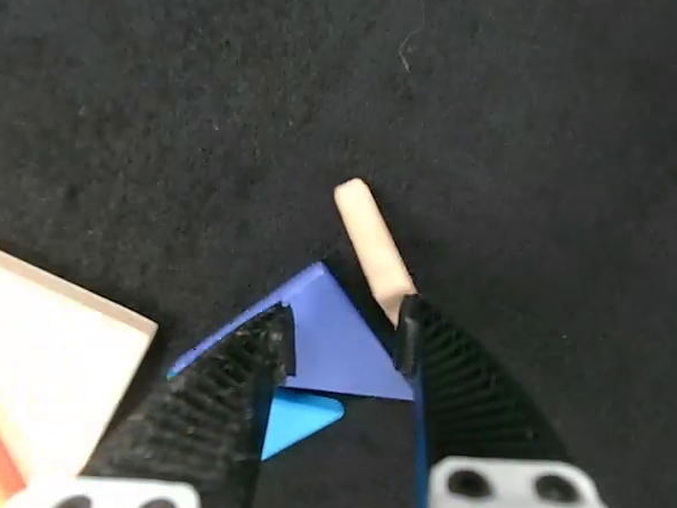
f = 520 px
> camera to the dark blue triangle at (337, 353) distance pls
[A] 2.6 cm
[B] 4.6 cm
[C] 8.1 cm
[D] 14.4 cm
D
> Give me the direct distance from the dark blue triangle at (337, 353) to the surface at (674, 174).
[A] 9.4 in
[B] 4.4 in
B
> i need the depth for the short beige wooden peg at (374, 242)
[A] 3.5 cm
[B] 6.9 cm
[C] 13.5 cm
C
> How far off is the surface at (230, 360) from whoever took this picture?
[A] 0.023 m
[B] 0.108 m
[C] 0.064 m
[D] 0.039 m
B
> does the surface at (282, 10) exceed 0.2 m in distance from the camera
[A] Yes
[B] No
B
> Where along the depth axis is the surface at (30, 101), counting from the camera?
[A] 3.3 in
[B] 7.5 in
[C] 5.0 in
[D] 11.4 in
C
